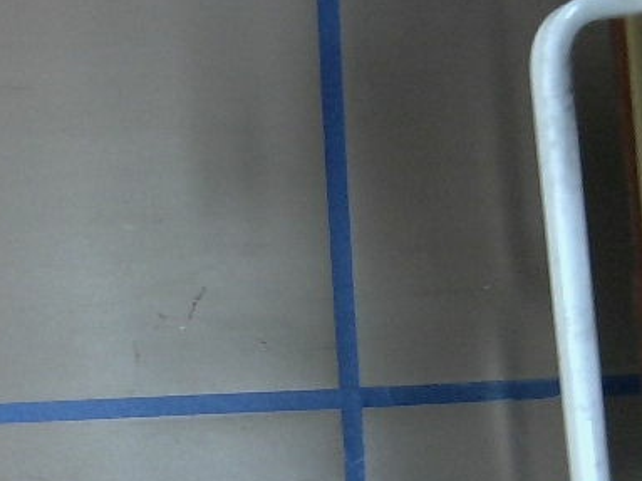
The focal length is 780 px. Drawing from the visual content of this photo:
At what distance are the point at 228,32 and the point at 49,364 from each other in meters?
0.168

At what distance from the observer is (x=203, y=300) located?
1.137 feet

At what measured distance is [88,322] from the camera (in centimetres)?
34.2

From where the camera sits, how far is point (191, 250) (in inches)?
13.50

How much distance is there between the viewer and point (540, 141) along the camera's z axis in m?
0.256

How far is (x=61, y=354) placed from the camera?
343 mm

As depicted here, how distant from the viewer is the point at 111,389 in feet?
1.141

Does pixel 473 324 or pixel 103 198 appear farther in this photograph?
pixel 473 324

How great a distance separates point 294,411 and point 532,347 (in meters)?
0.113

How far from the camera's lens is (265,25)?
332mm

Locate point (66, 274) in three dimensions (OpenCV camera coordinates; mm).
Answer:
(-113, 15, 338)

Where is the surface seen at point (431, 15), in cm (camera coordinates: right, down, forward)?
(4.7, -9.6, 33.8)

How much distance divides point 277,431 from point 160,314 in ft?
0.252

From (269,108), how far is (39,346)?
14.8cm

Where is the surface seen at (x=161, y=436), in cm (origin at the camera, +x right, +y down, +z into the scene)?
(-7.3, 9.0, 35.3)

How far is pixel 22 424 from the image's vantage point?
1.135 feet

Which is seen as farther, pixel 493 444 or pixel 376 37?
pixel 493 444

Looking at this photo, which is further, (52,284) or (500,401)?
(500,401)

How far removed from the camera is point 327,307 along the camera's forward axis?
35.3 centimetres

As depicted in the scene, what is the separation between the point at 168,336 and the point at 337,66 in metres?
0.141

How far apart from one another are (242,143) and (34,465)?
0.176 meters
